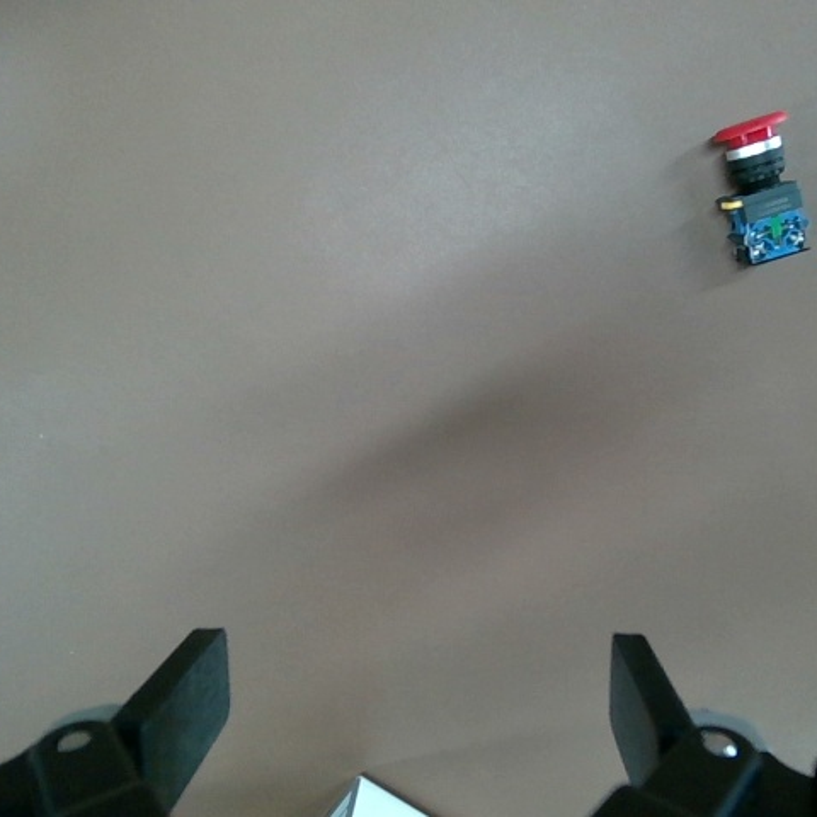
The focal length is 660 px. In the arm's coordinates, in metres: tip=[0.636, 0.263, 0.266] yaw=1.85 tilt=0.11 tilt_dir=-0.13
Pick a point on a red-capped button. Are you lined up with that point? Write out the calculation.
Red-capped button: at (759, 184)
Going straight down, the gripper lands at: (465, 413)
Error right in the picture ≈ 0.169 m
Error up in the picture ≈ 0.137 m
Picture right, in the arm's axes = (cos(yaw), sin(yaw)) = (cos(1.85), sin(1.85)) = (-0.276, 0.961)
Picture up, in the arm's axes = (-sin(yaw), cos(yaw)) = (-0.961, -0.276)
Move = error right × picture right + error up × picture up = 0.169 × (-0.276, 0.961) + 0.137 × (-0.961, -0.276) = (-0.178, 0.125) m
Target = tip + move = (0.636, 0.263) + (-0.178, 0.125) = (0.458, 0.388) m
Distance to move = √((-0.178)² + 0.125²) = 0.218 m
Lined up (within 0.02 m)? 0.218 ≥ 0.02, so no
